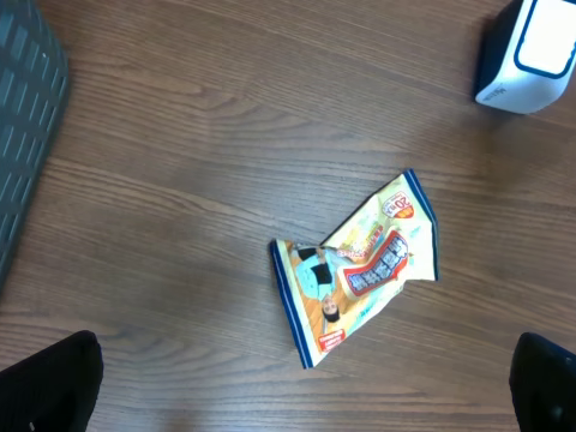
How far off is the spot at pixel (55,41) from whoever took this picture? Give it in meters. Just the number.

0.365

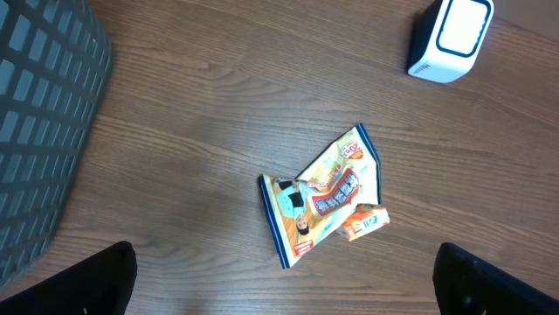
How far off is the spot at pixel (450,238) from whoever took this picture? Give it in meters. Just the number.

0.508

